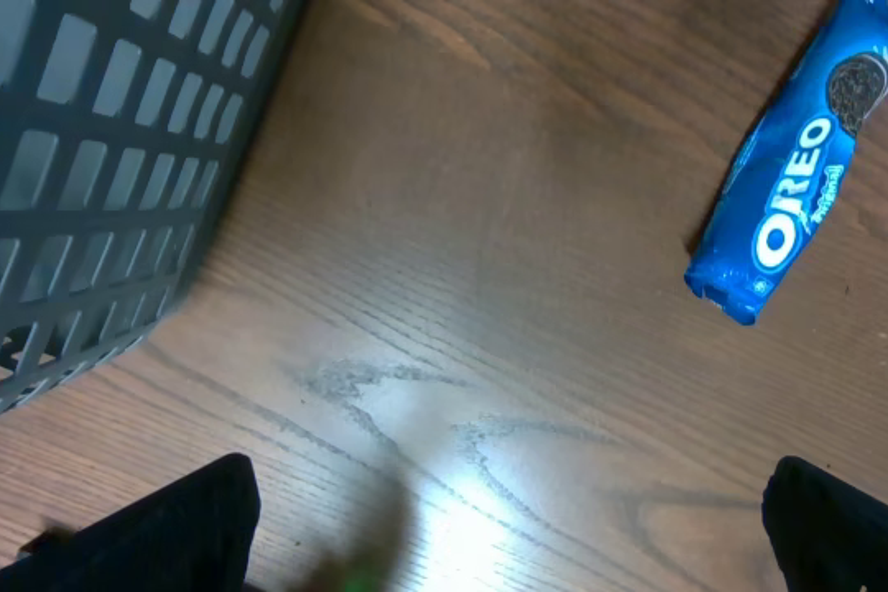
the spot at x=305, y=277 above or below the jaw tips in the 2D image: Above.
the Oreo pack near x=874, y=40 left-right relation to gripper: Right.
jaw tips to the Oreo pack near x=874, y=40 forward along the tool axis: 24.6 cm.
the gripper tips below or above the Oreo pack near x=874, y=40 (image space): Below.
